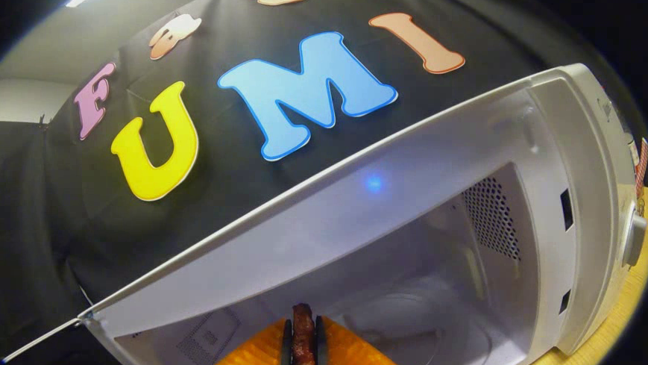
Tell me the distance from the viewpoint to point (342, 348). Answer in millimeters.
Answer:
87 millimeters
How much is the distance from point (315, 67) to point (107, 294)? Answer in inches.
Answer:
37.3 inches
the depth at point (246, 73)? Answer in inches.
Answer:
20.5 inches
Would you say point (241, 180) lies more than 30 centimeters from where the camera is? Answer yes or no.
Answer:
yes
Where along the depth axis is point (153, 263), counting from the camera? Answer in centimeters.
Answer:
48.3 centimeters
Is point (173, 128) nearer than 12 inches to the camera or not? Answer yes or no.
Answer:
no
